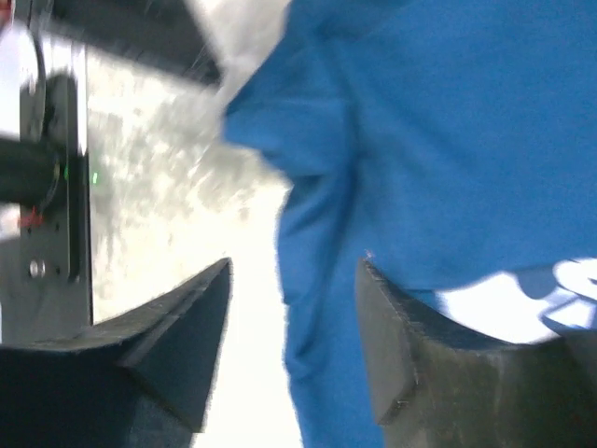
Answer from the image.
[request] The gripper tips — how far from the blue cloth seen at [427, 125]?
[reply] roughly 12.3cm
